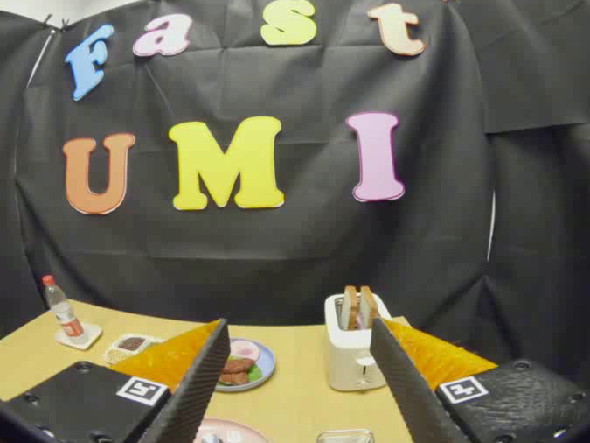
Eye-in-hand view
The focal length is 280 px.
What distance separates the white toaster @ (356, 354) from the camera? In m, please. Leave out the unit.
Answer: 0.405
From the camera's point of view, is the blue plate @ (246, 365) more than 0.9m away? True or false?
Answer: false
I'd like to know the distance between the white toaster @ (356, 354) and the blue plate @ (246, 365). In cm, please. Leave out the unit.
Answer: 24.5
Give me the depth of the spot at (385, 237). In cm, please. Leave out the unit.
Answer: 84.3
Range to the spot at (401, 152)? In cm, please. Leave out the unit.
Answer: 78.8
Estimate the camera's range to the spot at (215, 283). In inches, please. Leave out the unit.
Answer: 32.5
